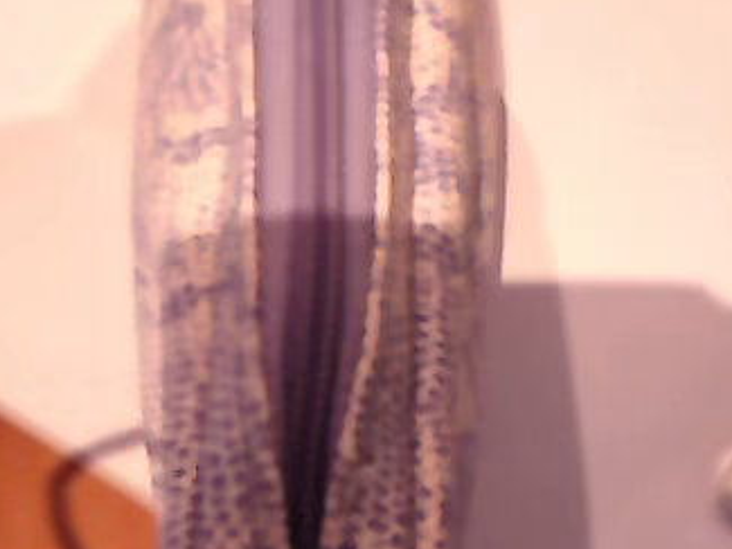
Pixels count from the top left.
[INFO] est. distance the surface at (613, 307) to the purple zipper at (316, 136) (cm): 12.0
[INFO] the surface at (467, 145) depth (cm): 11.2
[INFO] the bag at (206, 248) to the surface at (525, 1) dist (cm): 15.8
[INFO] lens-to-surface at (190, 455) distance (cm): 8.7
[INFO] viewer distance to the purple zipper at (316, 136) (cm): 9.9
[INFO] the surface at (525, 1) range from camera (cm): 23.0
